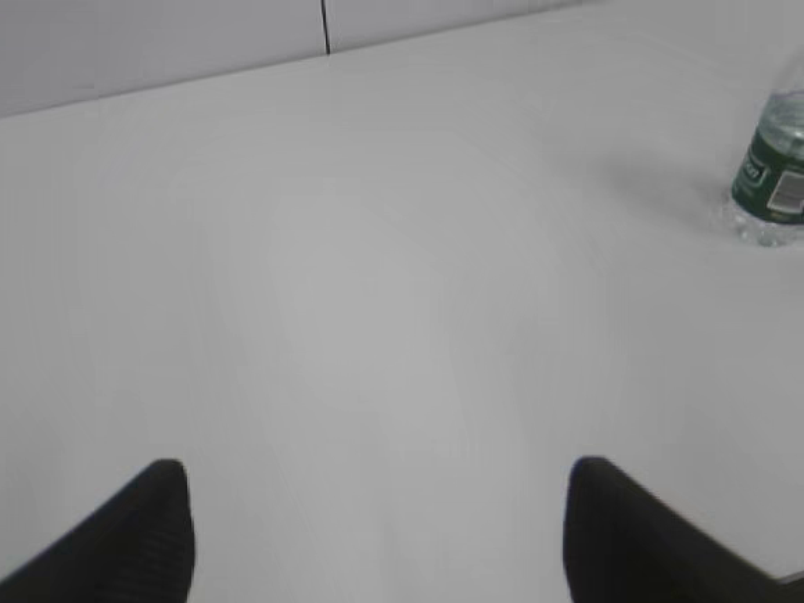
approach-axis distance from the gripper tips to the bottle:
13.5 inches
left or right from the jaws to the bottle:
right
